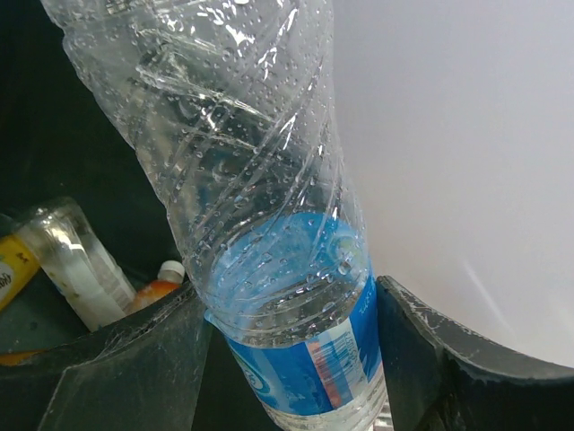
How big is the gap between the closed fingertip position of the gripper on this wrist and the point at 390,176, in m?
0.276

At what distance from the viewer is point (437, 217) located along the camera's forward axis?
411 millimetres

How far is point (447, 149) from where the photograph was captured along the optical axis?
14.14 inches

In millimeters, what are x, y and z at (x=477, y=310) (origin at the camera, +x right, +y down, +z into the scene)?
(250, 124, 486)

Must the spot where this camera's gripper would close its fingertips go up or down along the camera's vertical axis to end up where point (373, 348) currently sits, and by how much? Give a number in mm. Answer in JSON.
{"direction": "down", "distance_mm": 21}

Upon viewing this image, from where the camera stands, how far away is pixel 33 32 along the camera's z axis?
0.891 ft

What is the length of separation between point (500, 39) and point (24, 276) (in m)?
0.503

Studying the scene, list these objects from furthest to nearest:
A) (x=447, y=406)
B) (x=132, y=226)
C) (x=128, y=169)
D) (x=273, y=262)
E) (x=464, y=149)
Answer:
(x=132, y=226) > (x=128, y=169) > (x=464, y=149) > (x=273, y=262) > (x=447, y=406)

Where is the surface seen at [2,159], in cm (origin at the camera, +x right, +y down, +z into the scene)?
(-27.6, -5.4, 39.3)

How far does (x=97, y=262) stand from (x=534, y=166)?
1.513ft

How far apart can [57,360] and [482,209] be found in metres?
0.400

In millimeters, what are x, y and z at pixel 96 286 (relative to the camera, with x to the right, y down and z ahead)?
(-209, 79, 438)

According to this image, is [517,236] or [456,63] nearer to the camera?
[456,63]

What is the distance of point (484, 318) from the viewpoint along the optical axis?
19.41 inches

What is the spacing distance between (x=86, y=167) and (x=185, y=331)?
332 millimetres

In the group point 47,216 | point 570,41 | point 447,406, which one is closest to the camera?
point 447,406

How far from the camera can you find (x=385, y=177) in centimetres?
39.6

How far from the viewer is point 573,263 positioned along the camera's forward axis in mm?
395

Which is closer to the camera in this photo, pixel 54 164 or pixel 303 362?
pixel 303 362

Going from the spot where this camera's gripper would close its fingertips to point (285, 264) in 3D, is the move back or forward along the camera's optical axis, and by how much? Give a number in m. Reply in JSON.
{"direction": "back", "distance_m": 0.034}

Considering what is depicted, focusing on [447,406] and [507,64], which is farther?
[507,64]

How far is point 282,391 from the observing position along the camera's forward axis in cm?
12.5

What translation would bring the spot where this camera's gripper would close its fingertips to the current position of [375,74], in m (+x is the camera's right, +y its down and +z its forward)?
(0.075, -0.149, 0.189)

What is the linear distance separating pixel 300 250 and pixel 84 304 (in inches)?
16.07

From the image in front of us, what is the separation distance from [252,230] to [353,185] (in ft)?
1.011

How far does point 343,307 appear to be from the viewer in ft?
0.381

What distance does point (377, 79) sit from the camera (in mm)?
339
